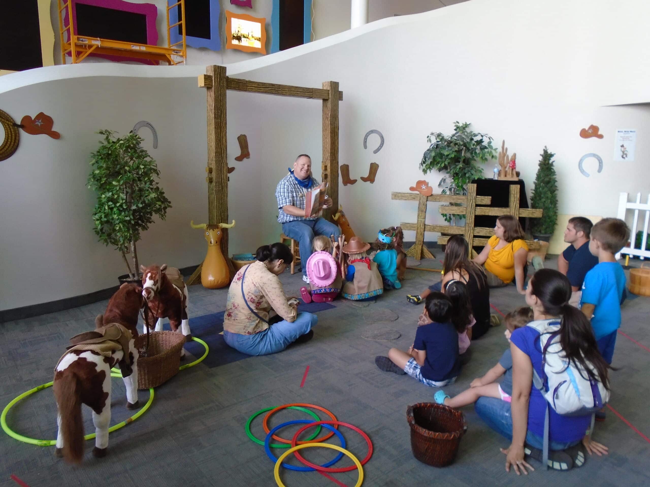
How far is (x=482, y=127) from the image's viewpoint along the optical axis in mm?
7402

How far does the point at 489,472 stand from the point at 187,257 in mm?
4606

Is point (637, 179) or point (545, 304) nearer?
point (545, 304)

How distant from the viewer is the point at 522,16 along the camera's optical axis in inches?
275

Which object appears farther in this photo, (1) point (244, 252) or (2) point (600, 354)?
(1) point (244, 252)

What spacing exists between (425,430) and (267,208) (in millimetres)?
5070

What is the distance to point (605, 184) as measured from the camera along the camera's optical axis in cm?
707

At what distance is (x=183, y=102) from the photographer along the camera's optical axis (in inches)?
228

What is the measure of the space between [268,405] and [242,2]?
8051 millimetres

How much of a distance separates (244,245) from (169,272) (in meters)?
3.04

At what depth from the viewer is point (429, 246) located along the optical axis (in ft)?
25.5

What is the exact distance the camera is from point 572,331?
6.95 ft

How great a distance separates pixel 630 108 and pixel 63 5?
8431 mm

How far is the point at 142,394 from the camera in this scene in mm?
3117

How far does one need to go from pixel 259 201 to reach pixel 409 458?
16.2 feet

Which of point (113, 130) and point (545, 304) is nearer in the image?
point (545, 304)

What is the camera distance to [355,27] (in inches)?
306

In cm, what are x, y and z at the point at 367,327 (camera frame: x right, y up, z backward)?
(38, -76, -433)

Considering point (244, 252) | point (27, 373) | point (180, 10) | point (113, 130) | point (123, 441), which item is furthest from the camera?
point (180, 10)

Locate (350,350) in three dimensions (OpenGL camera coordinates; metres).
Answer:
(0.20, -0.85, -3.81)

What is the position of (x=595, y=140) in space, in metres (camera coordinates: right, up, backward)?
(3.92, 1.49, -6.98)

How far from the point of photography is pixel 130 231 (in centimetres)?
477

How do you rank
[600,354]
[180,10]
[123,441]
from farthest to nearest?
[180,10]
[123,441]
[600,354]
